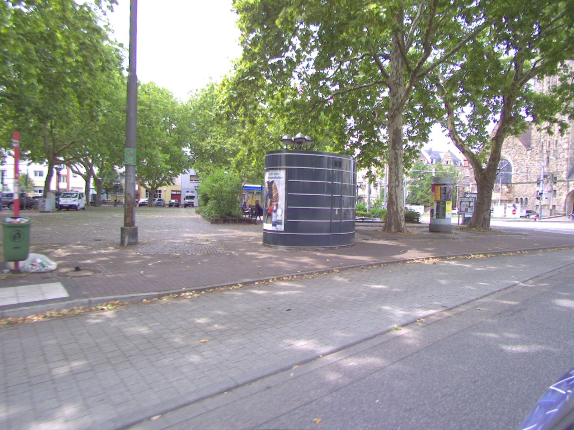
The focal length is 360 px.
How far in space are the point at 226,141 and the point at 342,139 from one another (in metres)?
36.2

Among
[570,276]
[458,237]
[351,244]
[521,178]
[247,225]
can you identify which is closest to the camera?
[570,276]

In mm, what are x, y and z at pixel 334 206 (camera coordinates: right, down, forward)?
(1407, -247, 10575)

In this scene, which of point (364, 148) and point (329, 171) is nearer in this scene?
point (329, 171)

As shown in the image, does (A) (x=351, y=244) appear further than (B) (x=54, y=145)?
No

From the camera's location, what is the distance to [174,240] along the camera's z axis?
11149mm

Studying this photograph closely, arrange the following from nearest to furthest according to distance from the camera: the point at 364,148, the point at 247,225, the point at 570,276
the point at 570,276, the point at 247,225, the point at 364,148

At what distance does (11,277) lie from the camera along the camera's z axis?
18.9 ft

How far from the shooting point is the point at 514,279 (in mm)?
7753

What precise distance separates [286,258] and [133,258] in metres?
3.59

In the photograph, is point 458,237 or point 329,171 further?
point 458,237

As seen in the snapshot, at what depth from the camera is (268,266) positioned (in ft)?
26.3

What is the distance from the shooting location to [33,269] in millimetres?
6286

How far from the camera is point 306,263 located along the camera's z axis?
8.47 metres

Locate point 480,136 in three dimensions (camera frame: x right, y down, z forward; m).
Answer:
(15.58, -6.13, 29.23)

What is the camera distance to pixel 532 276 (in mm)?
8263

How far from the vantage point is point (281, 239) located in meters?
10.3

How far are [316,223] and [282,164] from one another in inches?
74.7

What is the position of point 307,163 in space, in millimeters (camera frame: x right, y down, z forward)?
(581, -1404, 10170)

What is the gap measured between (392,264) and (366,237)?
475cm

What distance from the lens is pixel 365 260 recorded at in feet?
30.8

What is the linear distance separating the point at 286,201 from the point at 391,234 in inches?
262

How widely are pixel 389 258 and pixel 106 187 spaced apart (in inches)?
2856
